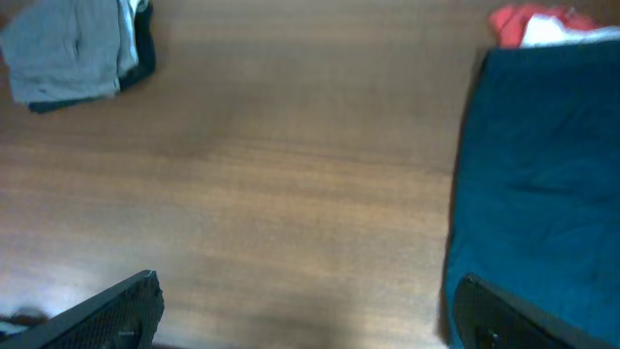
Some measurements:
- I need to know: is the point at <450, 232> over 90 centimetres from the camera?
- Nope.
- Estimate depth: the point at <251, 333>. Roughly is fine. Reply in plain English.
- It's about 46 centimetres away.
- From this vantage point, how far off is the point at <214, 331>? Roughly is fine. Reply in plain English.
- Depth: 47 centimetres.
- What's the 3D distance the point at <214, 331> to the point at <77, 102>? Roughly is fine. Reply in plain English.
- About 57 centimetres apart.
